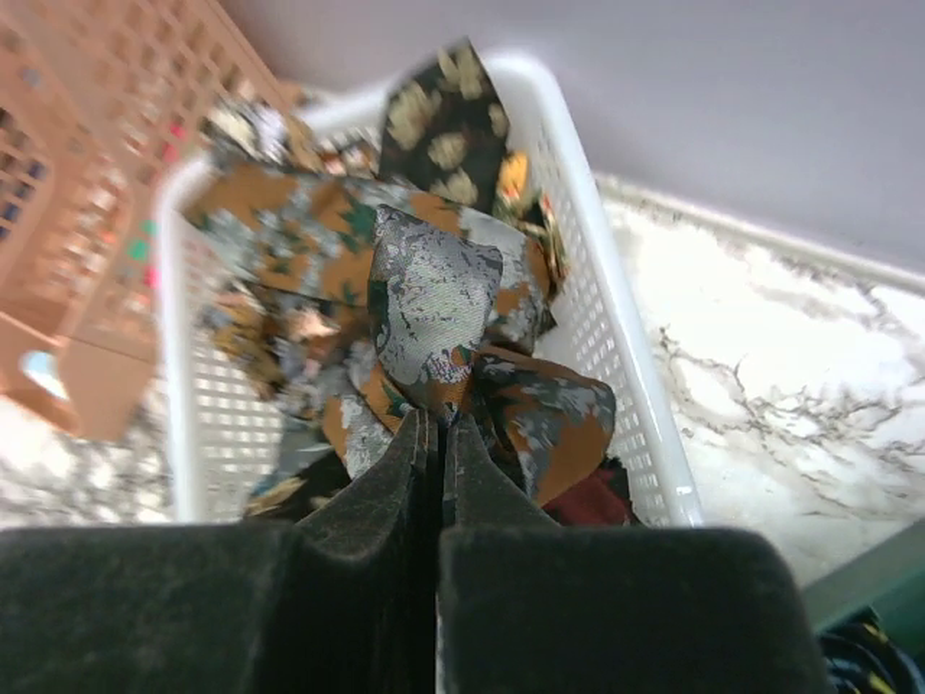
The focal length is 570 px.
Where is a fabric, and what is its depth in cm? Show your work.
Pixel: (444, 129)
Edges: (387, 105), (507, 133)
Apparent size = sqrt((507 - 387)^2 + (133 - 105)^2) = 123 px
True size: about 7.5 cm
Distance from the camera = focal length * true size / apparent size = 570 * 7.5 / 123 = 34.8 cm
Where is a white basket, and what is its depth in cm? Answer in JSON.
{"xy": [223, 434], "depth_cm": 34.0}
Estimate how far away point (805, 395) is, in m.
0.357
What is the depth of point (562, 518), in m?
0.264
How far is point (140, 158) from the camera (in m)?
0.378
